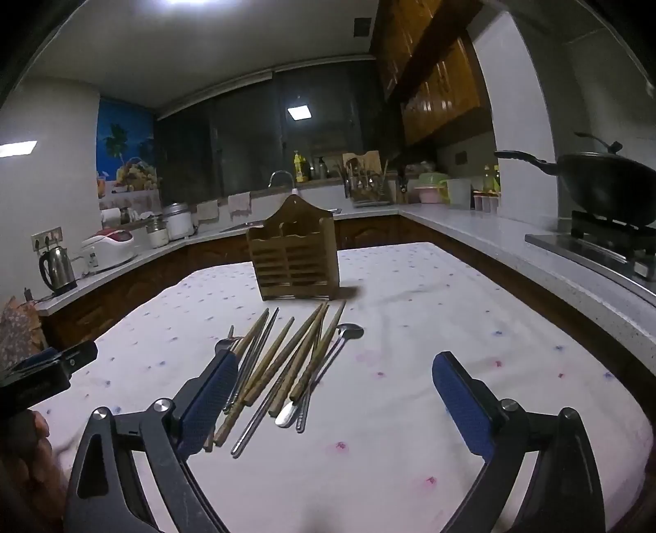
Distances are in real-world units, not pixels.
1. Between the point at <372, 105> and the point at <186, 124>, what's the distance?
179 centimeters
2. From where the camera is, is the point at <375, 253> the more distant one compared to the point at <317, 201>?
no
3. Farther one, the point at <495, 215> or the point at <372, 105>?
the point at <372, 105>
